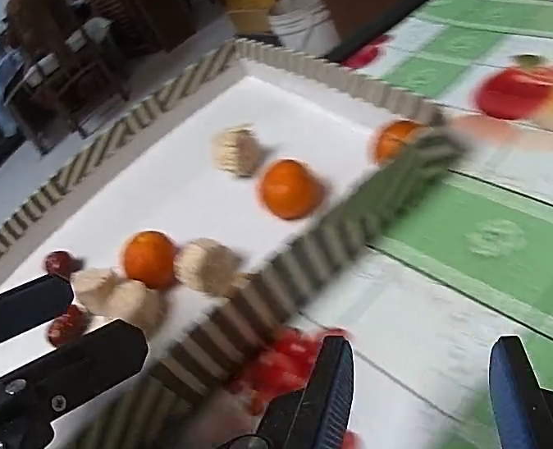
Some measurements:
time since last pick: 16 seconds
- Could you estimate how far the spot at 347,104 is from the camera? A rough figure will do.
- 302 mm
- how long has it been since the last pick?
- 16 seconds
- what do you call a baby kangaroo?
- a joey
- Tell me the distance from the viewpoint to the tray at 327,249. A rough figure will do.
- 223 mm
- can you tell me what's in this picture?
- a robot gripper is over a shallow white box holding round orange, pale and dark red items, on a table with a colorful green and white cover.
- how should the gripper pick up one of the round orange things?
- gently, without squeezing hard
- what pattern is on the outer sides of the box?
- stripes
